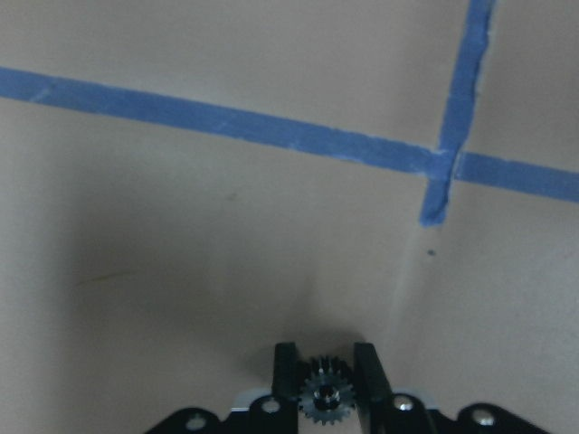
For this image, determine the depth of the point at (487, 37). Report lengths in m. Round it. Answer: Roughly 0.14 meters.
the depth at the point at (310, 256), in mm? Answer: Maybe 151 millimeters.
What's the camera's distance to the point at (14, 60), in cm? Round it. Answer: Roughly 14 centimeters.
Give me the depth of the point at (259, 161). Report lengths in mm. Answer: That's 146 millimeters.
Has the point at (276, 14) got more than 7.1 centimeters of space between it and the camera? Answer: yes
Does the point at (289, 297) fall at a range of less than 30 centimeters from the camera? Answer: yes
